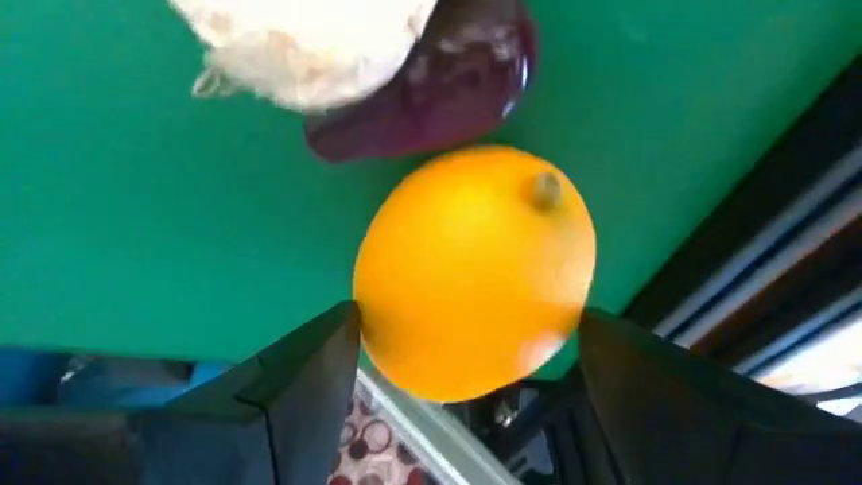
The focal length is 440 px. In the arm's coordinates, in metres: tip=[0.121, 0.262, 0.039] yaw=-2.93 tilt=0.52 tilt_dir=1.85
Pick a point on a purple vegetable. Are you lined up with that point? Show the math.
Purple vegetable: at (424, 94)
Where the gripper would land: (475, 318)
Error right in the image ≈ -0.012 m
Error up in the image ≈ 0.051 m
Image right, in the arm's axes = (cos(yaw), sin(yaw)) = (cos(-2.93), sin(-2.93)) = (-0.978, -0.210)
Image up, in the arm's axes = (-sin(yaw), cos(yaw)) = (0.210, -0.978)
Move = error right × image right + error up × image up = -0.012 × (-0.978, -0.210) + 0.051 × (0.210, -0.978) = (0.022, -0.047) m
New position = tip + move = (0.121, 0.262) + (0.022, -0.047) = (0.143, 0.215) m
Length of the move = √(0.022² + (-0.047)²) = 0.052 m
Lined up (within 0.02 m)? 0.052 ≥ 0.02, so no
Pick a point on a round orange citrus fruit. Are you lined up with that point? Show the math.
Round orange citrus fruit: at (474, 271)
Where the gripper would land: (475, 318)
Error right in the image ≈ -0.002 m
Error up in the image ≈ 0.021 m
Image right, in the arm's axes = (cos(yaw), sin(yaw)) = (cos(-2.93), sin(-2.93)) = (-0.978, -0.210)
Image up, in the arm's axes = (-sin(yaw), cos(yaw)) = (0.210, -0.978)
Move = error right × image right + error up × image up = -0.002 × (-0.978, -0.210) + 0.021 × (0.210, -0.978) = (0.006, -0.020) m
New position = tip + move = (0.121, 0.262) + (0.006, -0.020) = (0.127, 0.242) m
Length of the move = √(0.006² + (-0.020)²) = 0.021 m
Lined up (within 0.02 m)? 0.021 ≥ 0.02, so no
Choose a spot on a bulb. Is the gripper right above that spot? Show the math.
Bulb: at (303, 47)
Where the gripper would land: (475, 318)
Error right in the image ≈ -0.029 m
Error up in the image ≈ 0.065 m
Image right, in the arm's axes = (cos(yaw), sin(yaw)) = (cos(-2.93), sin(-2.93)) = (-0.978, -0.210)
Image up, in the arm's axes = (-sin(yaw), cos(yaw)) = (0.210, -0.978)
Move = error right × image right + error up × image up = -0.029 × (-0.978, -0.210) + 0.065 × (0.210, -0.978) = (0.042, -0.057) m
New position = tip + move = (0.121, 0.262) + (0.042, -0.057) = (0.163, 0.205) m
Length of the move = √(0.042² + (-0.057)²) = 0.071 m
Lined up (within 0.02 m)? 0.071 ≥ 0.02, so no
